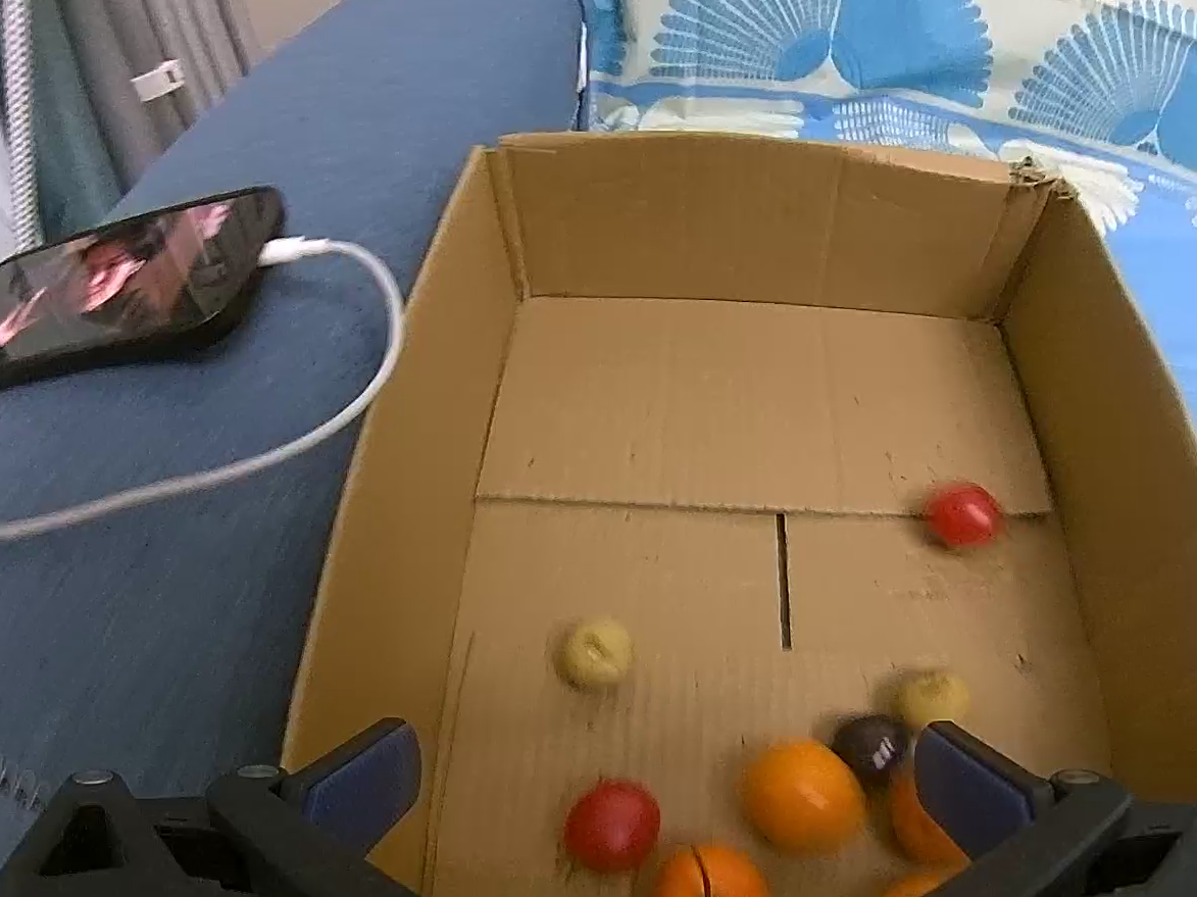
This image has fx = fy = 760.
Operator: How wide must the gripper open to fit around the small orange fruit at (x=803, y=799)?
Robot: For the small orange fruit at (x=803, y=799), the width is 38 mm.
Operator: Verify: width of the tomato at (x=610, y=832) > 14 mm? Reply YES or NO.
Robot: YES
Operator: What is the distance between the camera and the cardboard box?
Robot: In this image, the depth of the cardboard box is roughly 367 mm.
